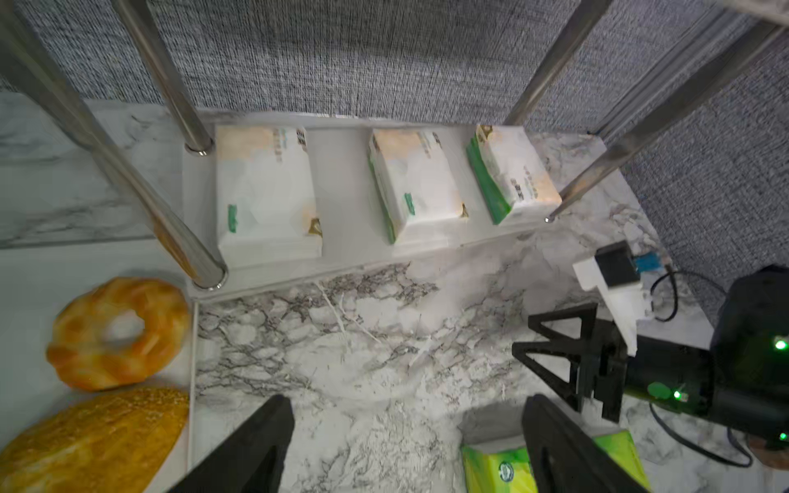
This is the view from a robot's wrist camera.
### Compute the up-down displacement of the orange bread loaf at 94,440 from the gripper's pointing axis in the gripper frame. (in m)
0.133 m down

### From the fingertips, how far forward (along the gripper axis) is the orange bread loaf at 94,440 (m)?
0.067 m

